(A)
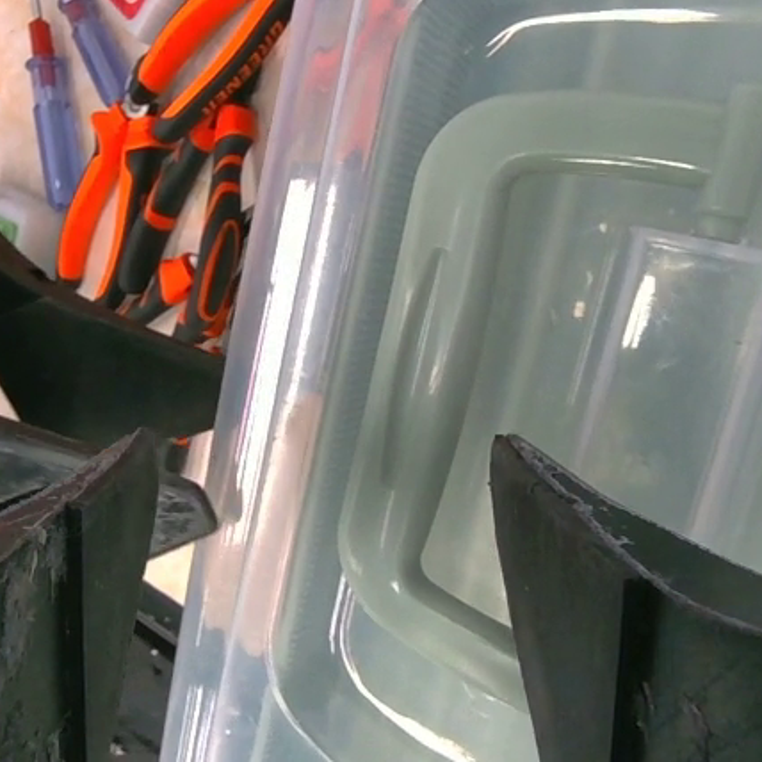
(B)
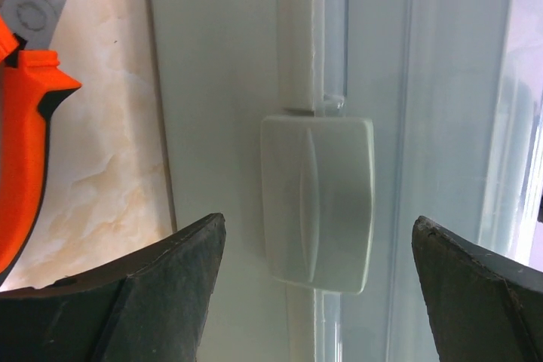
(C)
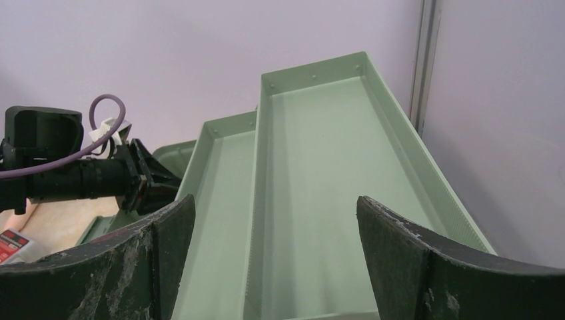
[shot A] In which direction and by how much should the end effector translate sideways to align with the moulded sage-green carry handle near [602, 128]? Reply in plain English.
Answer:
Looks like 5.3 cm right.
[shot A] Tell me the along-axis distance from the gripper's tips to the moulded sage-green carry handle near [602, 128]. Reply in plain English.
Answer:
4.3 cm.
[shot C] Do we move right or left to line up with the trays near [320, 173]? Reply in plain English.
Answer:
It's right for the trays near [320, 173].
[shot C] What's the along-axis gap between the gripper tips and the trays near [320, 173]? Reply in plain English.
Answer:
11.9 cm forward.
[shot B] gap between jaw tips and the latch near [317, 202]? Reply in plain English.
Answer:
Approximately 1.5 cm.
